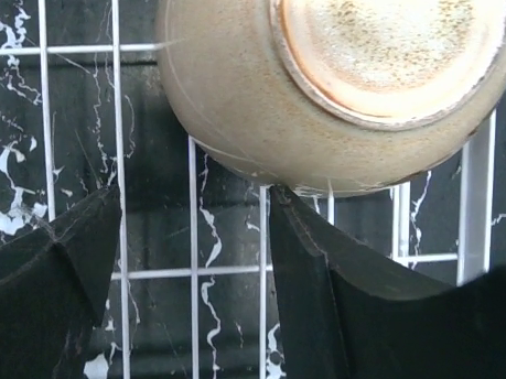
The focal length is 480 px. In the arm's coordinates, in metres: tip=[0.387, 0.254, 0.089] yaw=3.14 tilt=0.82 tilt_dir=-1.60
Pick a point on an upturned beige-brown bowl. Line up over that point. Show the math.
Upturned beige-brown bowl: at (345, 17)
Where the gripper would land: (193, 171)
Error right in the image ≈ 0.037 m
Error up in the image ≈ 0.048 m
Image right, in the arm's axes = (cos(yaw), sin(yaw)) = (cos(3.14), sin(3.14)) = (-1.000, 0.002)
Image up, in the arm's axes = (-sin(yaw), cos(yaw)) = (-0.002, -1.000)
Move = error right × image right + error up × image up = 0.037 × (-1.000, 0.002) + 0.048 × (-0.002, -1.000) = (-0.037, -0.048) m
New position = tip + move = (0.387, 0.254) + (-0.037, -0.048) = (0.350, 0.206) m
Length of the move = √((-0.037)² + (-0.048)²) = 0.061 m
Lined up before the move (within 0.02 m)? 0.061 ≥ 0.02, so no
